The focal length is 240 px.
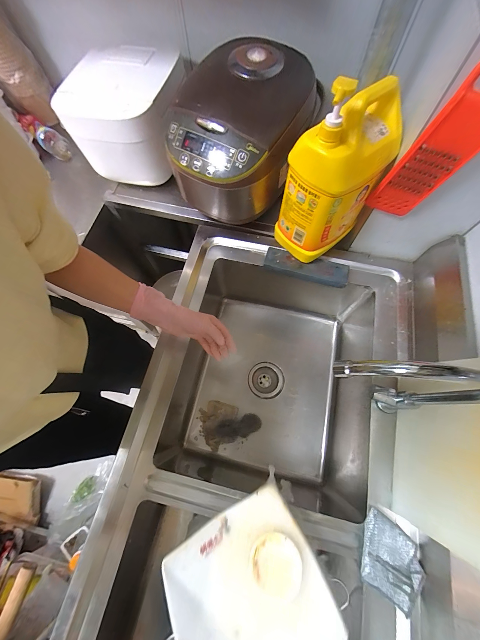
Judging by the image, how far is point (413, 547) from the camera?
41.1cm

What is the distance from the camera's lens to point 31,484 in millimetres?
1043

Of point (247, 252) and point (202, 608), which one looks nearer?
point (202, 608)

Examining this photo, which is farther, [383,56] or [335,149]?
[383,56]

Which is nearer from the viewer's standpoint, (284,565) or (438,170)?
(284,565)

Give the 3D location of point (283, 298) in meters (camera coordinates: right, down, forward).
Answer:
(0.140, -0.070, 0.780)

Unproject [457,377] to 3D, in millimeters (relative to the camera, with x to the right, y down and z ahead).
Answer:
(209, 55, 231)

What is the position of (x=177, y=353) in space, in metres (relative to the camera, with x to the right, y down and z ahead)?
(-0.173, 0.093, 0.673)

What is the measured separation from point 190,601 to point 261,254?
0.641 meters

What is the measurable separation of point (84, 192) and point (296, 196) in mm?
825

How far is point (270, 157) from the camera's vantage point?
0.481m

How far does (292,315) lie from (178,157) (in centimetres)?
54.9

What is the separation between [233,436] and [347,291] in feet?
1.621

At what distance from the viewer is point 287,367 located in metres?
0.810

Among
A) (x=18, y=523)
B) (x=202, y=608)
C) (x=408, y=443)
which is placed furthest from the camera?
(x=18, y=523)

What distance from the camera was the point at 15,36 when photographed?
70.2 cm

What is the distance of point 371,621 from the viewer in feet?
1.492

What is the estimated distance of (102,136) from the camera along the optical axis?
53.7 centimetres

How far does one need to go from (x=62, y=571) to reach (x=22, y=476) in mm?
483

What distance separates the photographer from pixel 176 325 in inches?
16.76

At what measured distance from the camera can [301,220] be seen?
489 mm

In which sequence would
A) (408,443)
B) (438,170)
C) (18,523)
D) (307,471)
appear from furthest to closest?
(18,523)
(307,471)
(408,443)
(438,170)

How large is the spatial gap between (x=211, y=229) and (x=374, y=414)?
59.2 centimetres
